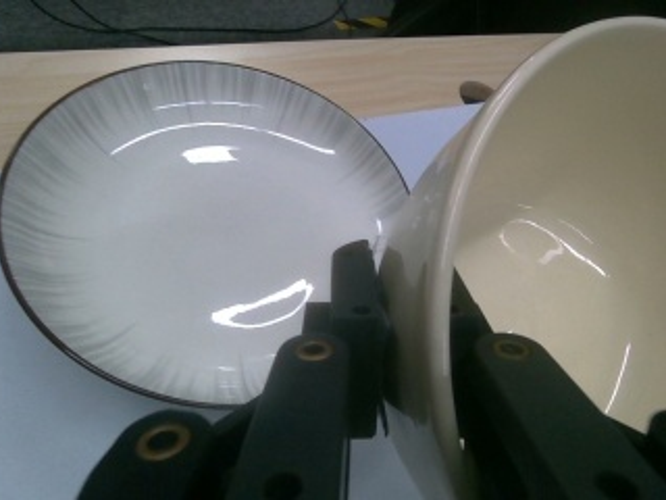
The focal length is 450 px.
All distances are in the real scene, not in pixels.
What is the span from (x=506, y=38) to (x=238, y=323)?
1.362ft

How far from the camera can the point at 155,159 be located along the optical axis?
224mm

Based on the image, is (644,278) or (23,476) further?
(23,476)

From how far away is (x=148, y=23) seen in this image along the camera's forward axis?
1200mm

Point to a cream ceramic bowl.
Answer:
(610, 240)

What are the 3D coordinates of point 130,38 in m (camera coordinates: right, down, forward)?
(-0.521, -0.544, 1.159)

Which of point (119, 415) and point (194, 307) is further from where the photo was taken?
point (194, 307)

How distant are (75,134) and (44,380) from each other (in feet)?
0.348

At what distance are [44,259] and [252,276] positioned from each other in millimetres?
84

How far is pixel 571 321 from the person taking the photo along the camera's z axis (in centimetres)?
12.5

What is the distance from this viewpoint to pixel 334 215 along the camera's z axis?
239 mm

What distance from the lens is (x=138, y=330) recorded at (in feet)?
0.599

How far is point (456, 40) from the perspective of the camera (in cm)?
41.8

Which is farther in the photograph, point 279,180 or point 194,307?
point 279,180

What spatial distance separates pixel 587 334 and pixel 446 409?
0.262 ft

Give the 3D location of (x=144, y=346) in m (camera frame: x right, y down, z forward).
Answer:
(-0.074, 0.038, 0.179)

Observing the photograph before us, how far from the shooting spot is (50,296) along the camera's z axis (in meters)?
0.167

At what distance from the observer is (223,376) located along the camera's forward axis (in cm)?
18.1
